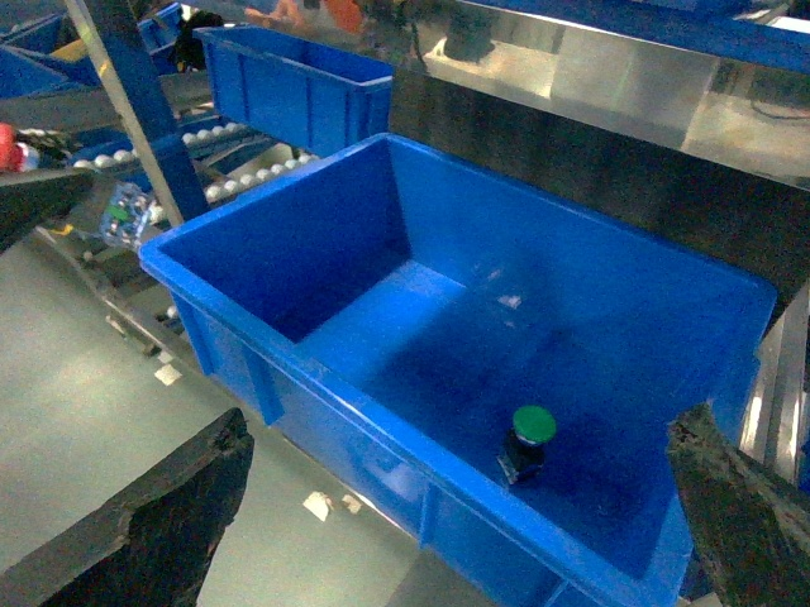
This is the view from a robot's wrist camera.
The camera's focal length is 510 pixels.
Does the width of the green button at (535, 424) exceed 2.2 cm? (yes/no)
yes
Would you say the green button at (535, 424) or the big blue plastic bin at (392, 296) is farther from the camera? Tell me briefly.
Looks like the big blue plastic bin.
